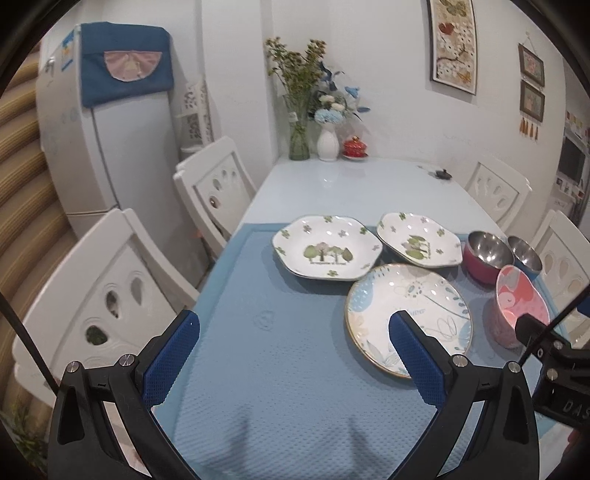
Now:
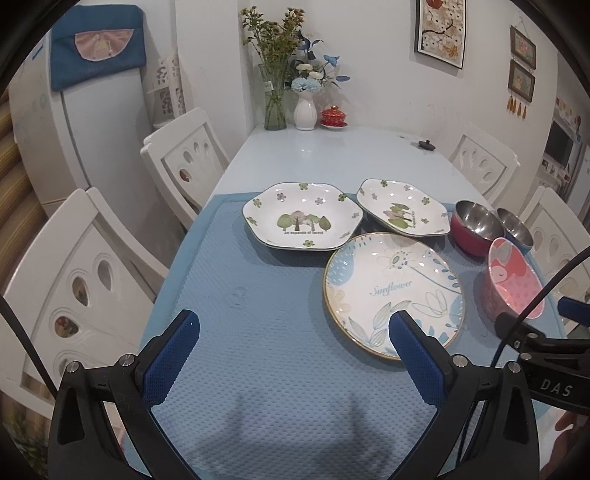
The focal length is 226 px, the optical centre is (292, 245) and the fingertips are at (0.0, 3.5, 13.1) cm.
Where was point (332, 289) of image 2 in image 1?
[352, 315]
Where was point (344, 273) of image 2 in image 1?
[364, 301]
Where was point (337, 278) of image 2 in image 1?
[357, 305]
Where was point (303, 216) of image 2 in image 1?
[327, 248]
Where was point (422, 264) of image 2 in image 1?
[435, 293]
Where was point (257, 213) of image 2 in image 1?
[285, 243]
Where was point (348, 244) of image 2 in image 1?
[368, 274]
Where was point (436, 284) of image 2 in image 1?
[447, 311]
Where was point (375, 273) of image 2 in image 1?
[392, 300]
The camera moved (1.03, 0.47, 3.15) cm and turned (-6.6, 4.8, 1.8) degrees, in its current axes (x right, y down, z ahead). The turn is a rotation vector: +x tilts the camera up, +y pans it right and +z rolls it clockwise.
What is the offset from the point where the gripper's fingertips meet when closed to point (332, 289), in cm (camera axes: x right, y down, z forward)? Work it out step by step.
Match in image 1: (352, 315)
Lens distortion: small
Corrected for the turn = (352, 315) rotated by (6.6, -4.8, -1.8) degrees = (332, 285)
Parallax in y = 285 − 289 = -4 px, too small to triangulate
Depth ≈ 26.0 cm
Right of the camera ≈ 4.7 cm
Down from the camera ≈ 5.2 cm
From the fingertips = (right, down, depth) − fingertips = (4.7, 5.2, 26.0) − (0.0, 3.5, 13.1) = (4.7, 1.7, 12.9) cm
Between the fingers? no
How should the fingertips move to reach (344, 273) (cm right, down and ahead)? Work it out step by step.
Match in image 1: (364, 301)
Lens distortion: small
Corrected for the turn = (364, 301) rotated by (6.6, -4.8, -1.8) degrees = (344, 271)
Parallax in y = 271 − 273 = -2 px, too small to triangulate
Depth ≈ 28.9 cm
Right of the camera ≈ 6.8 cm
Down from the camera ≈ 3.7 cm
From the fingertips = (right, down, depth) − fingertips = (6.8, 3.7, 28.9) − (0.0, 3.5, 13.1) = (6.8, 0.2, 15.8) cm
Between the fingers? no
